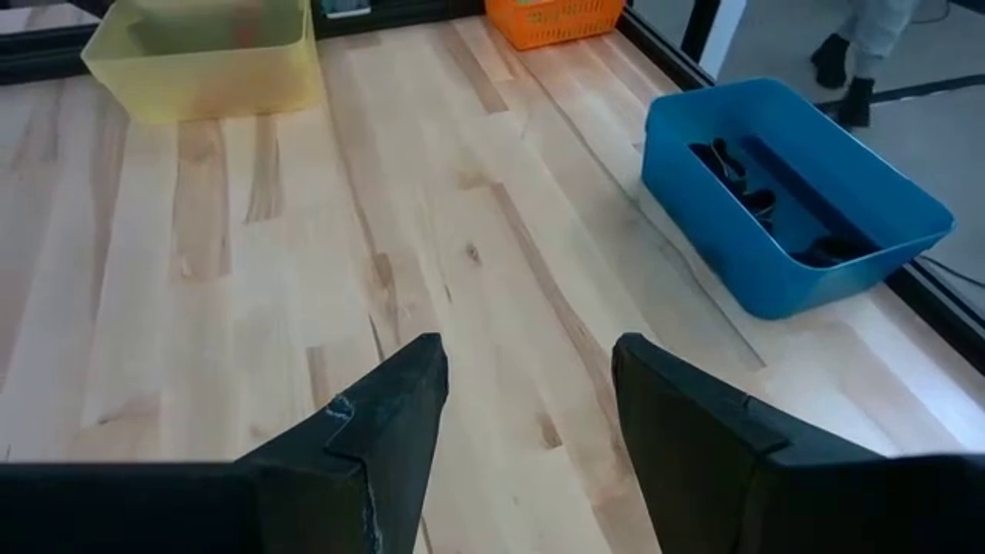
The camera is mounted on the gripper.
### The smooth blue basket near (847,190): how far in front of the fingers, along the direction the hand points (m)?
Around 0.275 m

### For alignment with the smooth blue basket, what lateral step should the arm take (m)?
Right: 0.257 m

